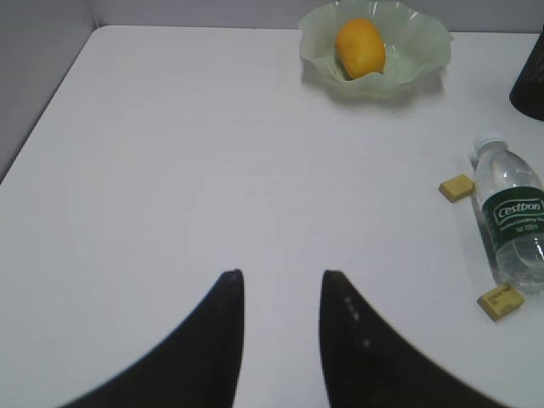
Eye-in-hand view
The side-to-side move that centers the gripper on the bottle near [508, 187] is 22 centimetres right.
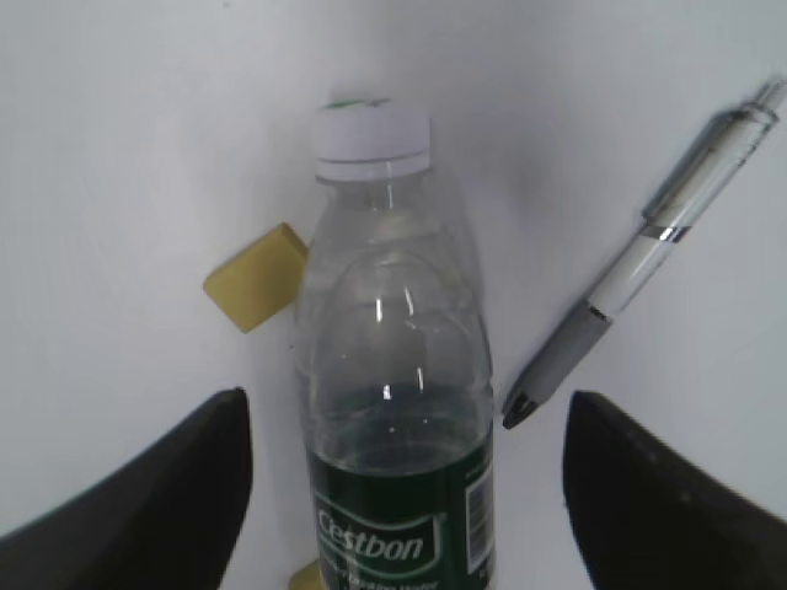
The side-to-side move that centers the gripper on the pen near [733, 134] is 10 centimetres right.
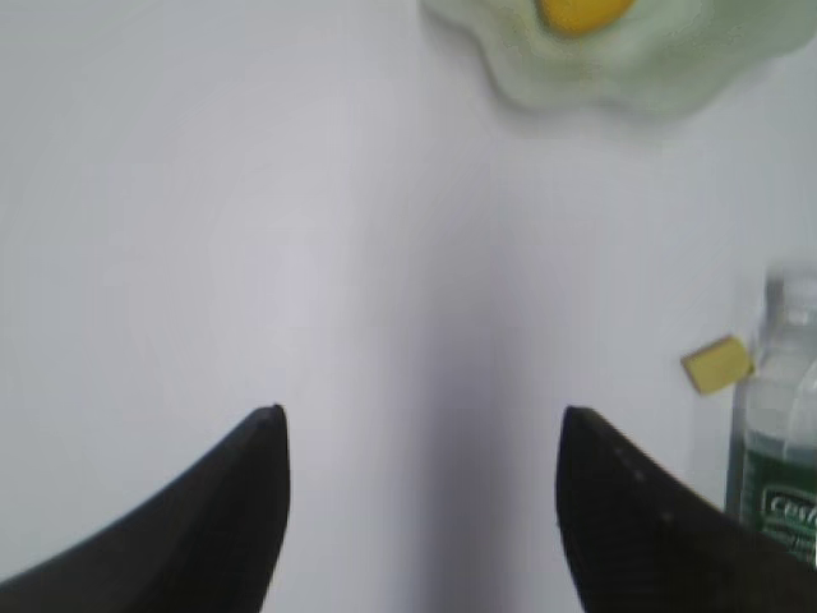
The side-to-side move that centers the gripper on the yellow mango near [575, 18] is 8 centimetres right.
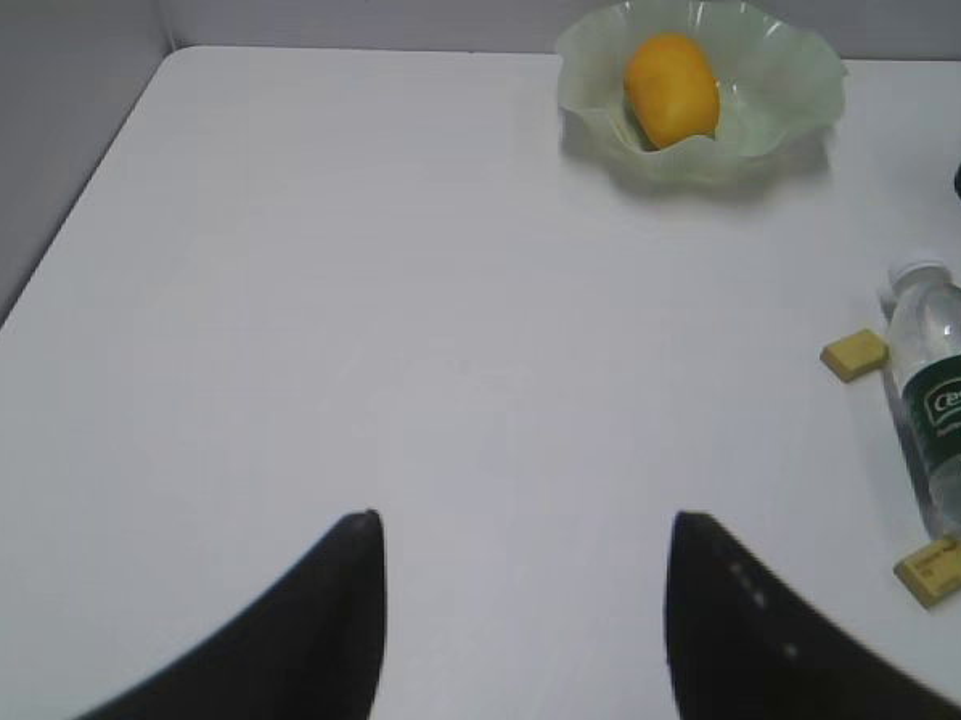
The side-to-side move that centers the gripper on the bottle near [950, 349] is 22 centimetres right.
